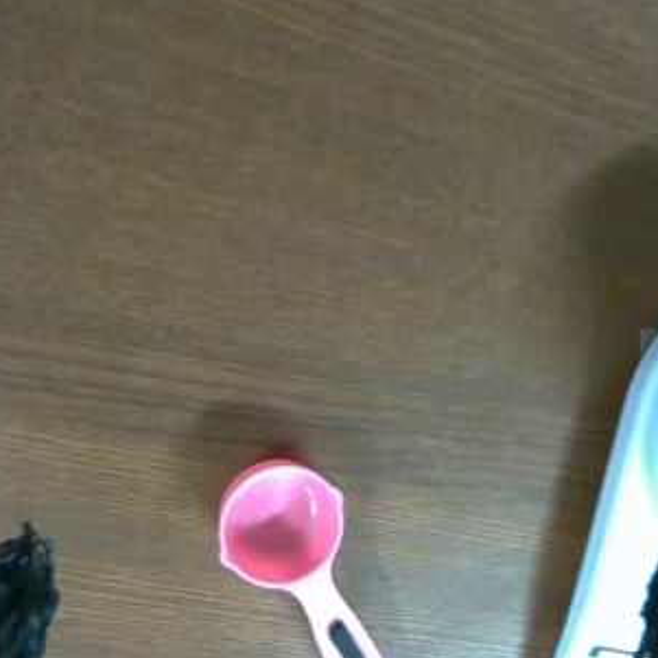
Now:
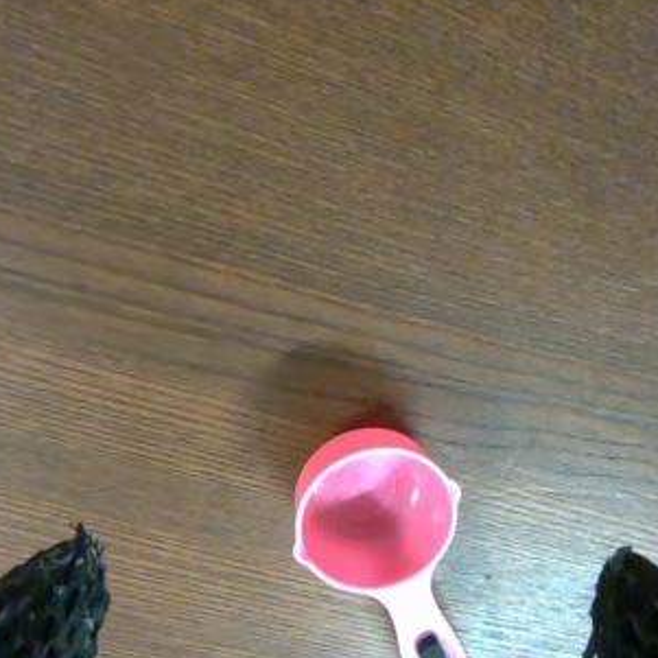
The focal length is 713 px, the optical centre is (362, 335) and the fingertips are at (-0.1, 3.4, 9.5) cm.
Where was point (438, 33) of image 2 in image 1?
[286, 179]
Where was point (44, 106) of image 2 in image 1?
[11, 250]
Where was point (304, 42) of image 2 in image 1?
[194, 193]
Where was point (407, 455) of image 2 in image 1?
[302, 474]
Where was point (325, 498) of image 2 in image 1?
[244, 521]
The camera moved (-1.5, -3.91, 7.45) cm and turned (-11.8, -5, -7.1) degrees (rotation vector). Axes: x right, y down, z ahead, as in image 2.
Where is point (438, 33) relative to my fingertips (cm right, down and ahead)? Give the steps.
Match in image 1: (286, 179)
Lens distortion: small
With the camera's turn undone = (286, 179) rotated by (11.8, 5, 7.1) degrees = (376, 12)
Disparity in x = 376 − 438 = -62 px
Pixels from centre = 376 − 362 = 14 px
Depth = (focal length × move right − pixels from centre × move ahead) ÷ disparity = (713 × (-1.5) − 14 × 7.45) ÷ (-62) = (-1069.5 − 104.3) ÷ (-62) = -1173.8 ÷ (-62) = 18.9 cm
Right of the camera = (x − centre x) × depth ÷ focal length = (438 − 362) × 18.9 ÷ 713 = 2.0 cm
Down from the camera = (y − centre y) × depth ÷ focal length = (33 − 335) × 18.9 ÷ 713 = -8.0 cm
Offset = (right, down, depth) − fingertips = (2.0, -8.0, 18.9) − (-0.1, 3.4, 9.5) = (2.1, -11.4, 9.4) cm
Is that point where the fingertips would close? no
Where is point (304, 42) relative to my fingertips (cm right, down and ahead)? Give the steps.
Match in image 1: (194, 193)
Lens distortion: small
With the camera's turn undone = (194, 193) rotated by (11.8, 5, 7.1) degrees = (279, 18)
Disparity in x = 279 − 304 = -25 px
Pixels from centre = 279 − 362 = -83 px
Depth = (focal length × move right − pixels from centre × move ahead) ÷ disparity = (713 × (-1.5) − (-83) × 7.45) ÷ (-25) = (-1069.5 − (-618.35)) ÷ (-25) = -451.15 ÷ (-25) = 18.0 cm
Right of the camera = (x − centre x) × depth ÷ focal length = (304 − 362) × 18.0 ÷ 713 = -1.5 cm
Down from the camera = (y − centre y) × depth ÷ focal length = (42 − 335) × 18.0 ÷ 713 = -7.4 cm
Offset = (right, down, depth) − fingertips = (-1.5, -7.4, 18.0) − (-0.1, 3.4, 9.5) = (-1.4, -10.8, 8.5) cm
Is that point where the fingertips would close? no
